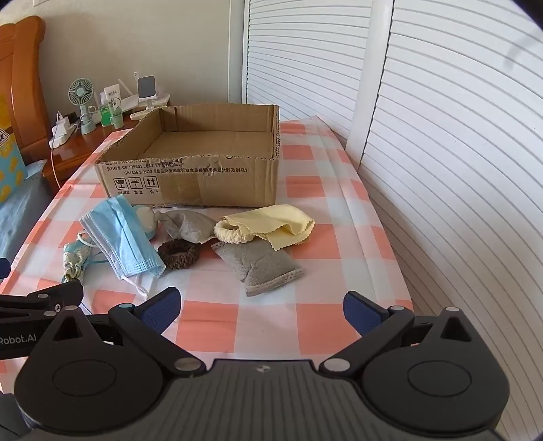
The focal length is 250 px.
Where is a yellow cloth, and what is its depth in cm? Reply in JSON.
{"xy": [283, 225], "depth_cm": 29.0}
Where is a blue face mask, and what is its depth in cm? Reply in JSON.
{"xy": [112, 224], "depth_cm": 23.3}
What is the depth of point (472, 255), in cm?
27.8
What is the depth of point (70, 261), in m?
0.24
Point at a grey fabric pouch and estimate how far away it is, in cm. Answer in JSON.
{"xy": [189, 225], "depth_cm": 26.5}
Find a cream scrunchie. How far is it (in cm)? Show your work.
Location: (227, 233)
Edge pixels: (214, 226), (246, 242)
Apparent size = sqrt((246 - 214)**2 + (242 - 226)**2) = 36 px
True size ~ 4.0 cm
Depth = focal length * true size / apparent size = 250 * 4.0 / 36 = 27.8 cm
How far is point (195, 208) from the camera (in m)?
0.34
